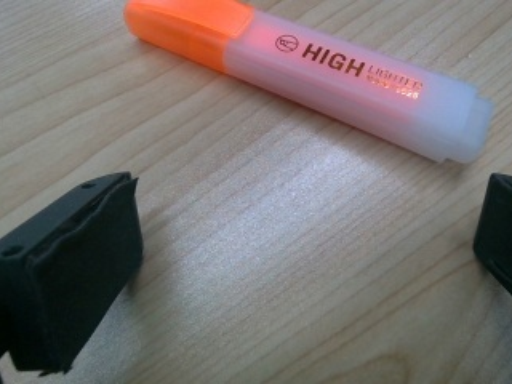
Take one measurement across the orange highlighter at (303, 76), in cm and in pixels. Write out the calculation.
True size ≈ 2.2 cm
Opposite edges: (295, 101), (319, 33)
Apparent size = sqrt((319 - 295)^2 + (101 - 33)^2) = 72 px
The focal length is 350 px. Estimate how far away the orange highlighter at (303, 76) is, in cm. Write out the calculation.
Depth = focal length * true size / apparent size = 350 * 2.2 / 72 = 10.7 cm
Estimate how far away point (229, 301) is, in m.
0.09
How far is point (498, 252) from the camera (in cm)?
7.9
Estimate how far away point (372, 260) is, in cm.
9.5
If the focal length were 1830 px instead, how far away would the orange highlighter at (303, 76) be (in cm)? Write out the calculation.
Depth = focal length * true size / apparent size = 1830 * 2.2 / 72 = 55.9 cm
